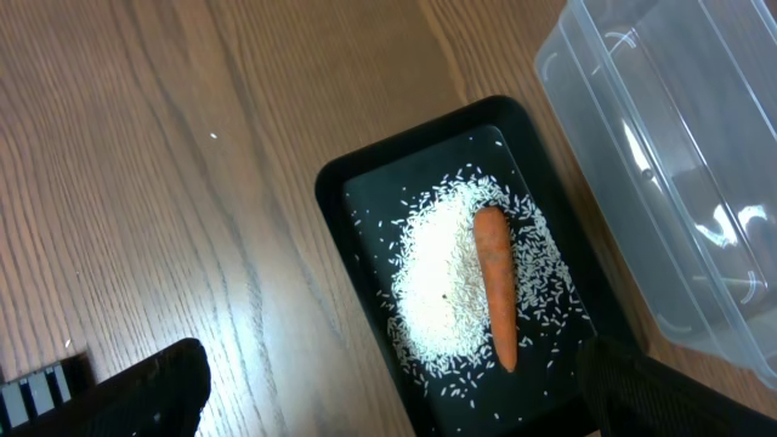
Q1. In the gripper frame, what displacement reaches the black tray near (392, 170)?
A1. Right: 0.001 metres, then down: 0.044 metres, then forward: 0.266 metres.

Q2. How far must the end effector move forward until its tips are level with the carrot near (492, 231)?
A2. ~0.218 metres.

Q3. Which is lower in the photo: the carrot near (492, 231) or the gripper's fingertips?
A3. The gripper's fingertips.

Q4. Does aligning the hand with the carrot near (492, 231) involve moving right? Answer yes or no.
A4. Yes.

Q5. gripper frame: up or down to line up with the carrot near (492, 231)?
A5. Down.

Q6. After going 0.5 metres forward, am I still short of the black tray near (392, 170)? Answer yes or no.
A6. No.

